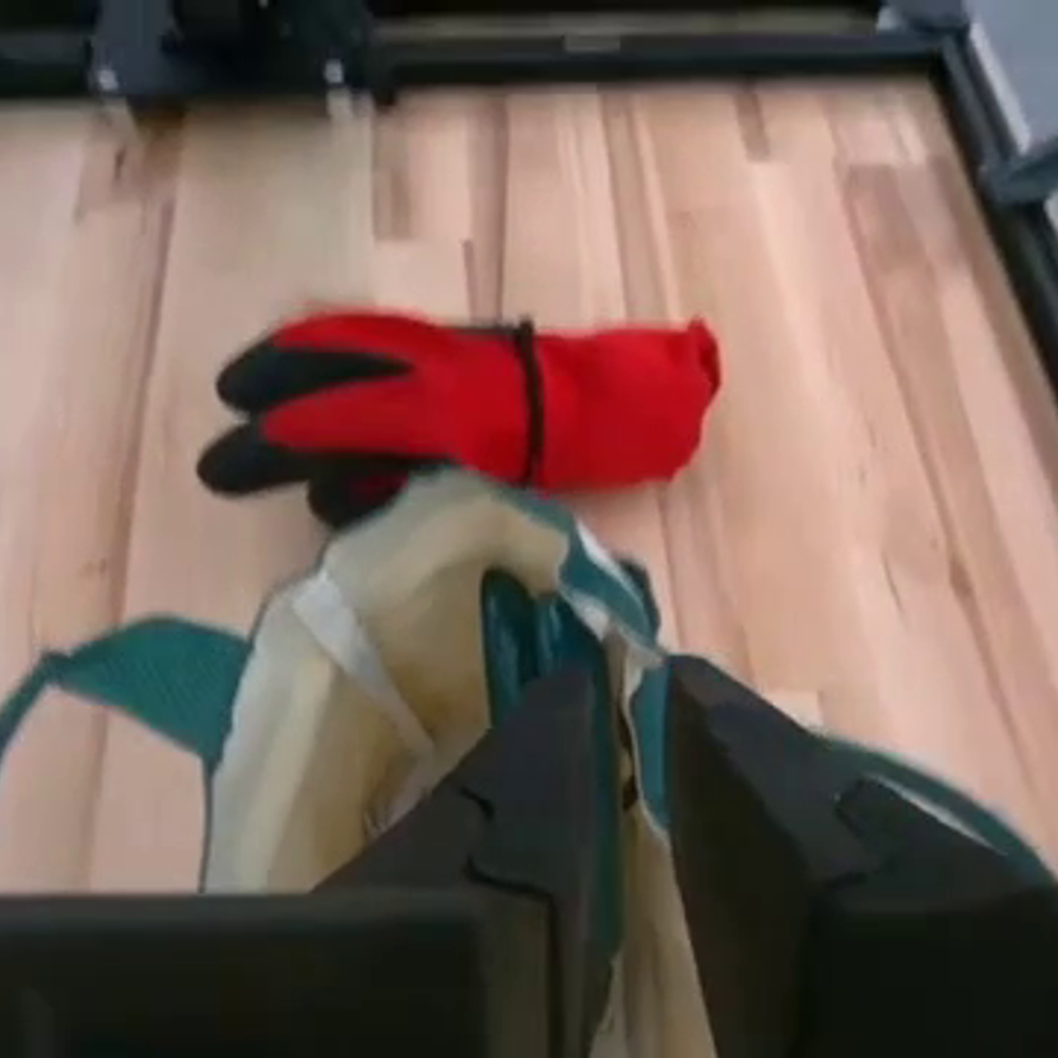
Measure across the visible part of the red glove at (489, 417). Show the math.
True size ≈ 16.0 cm
Edge pixels: (251, 417), (700, 417)
Size in pixels = 700 - 251 = 449 px
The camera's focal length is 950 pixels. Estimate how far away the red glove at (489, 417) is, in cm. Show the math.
Depth = focal length · true size / size in pixels = 950 · 16.0 / 449 = 33.9 cm
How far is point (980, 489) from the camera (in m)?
0.389
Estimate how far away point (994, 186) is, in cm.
44.0
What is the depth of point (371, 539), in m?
0.215
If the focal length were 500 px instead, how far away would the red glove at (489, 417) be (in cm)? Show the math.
Depth = focal length · true size / size in pixels = 500 · 16.0 / 449 = 17.8 cm
